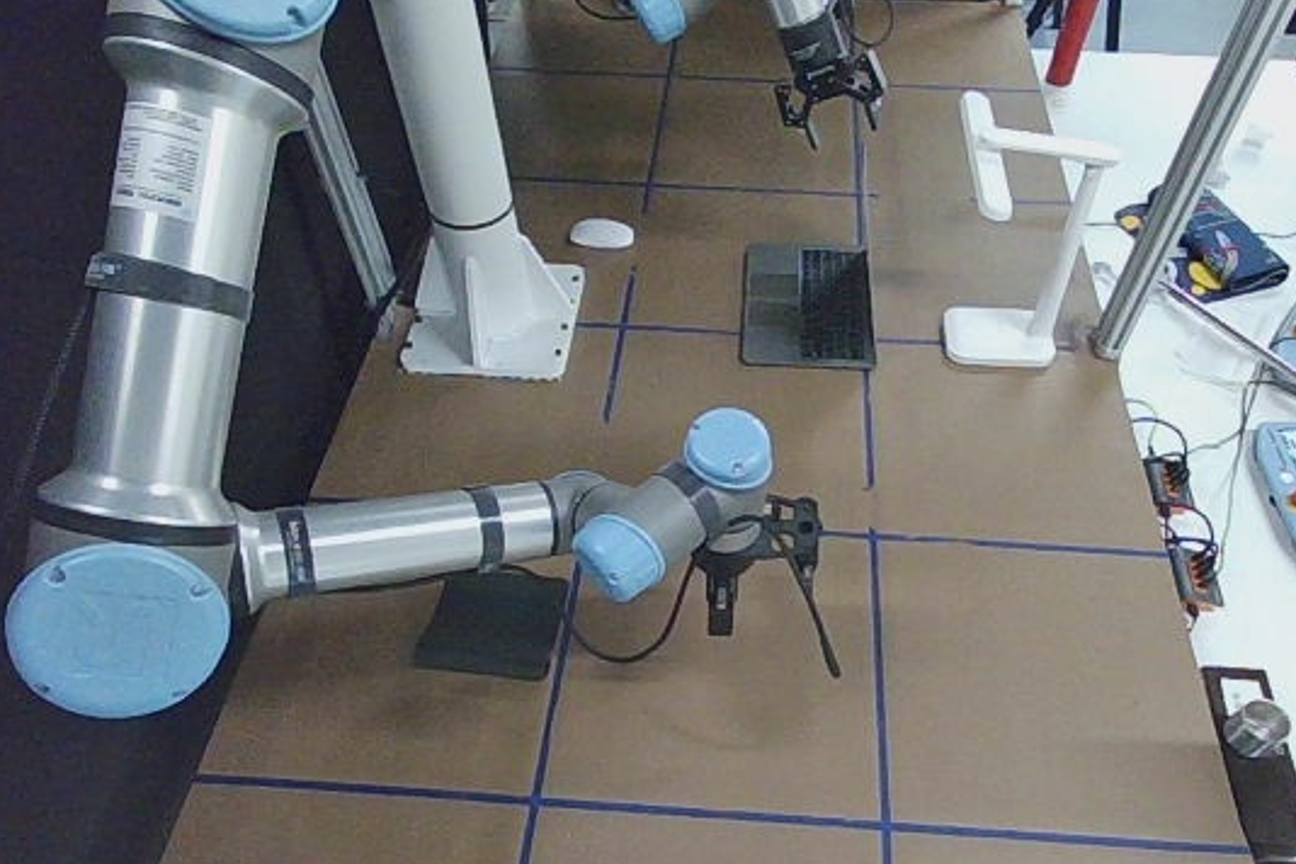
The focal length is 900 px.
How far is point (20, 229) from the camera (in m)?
0.807
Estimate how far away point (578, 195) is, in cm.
169.2
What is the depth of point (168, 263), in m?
0.543
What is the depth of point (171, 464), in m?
0.565
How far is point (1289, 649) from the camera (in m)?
1.259
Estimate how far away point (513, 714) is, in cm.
108.5
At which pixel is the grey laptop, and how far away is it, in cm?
(772, 324), 147.5 cm
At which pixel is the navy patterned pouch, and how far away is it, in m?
(1219, 256), 1.715 m
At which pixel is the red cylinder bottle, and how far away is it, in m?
(1076, 23), 2.013 m
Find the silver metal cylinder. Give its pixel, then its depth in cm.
(1260, 729), 108.3 cm
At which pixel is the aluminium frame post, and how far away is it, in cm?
(1141, 280), 131.8 cm
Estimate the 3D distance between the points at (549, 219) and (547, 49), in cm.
62.3
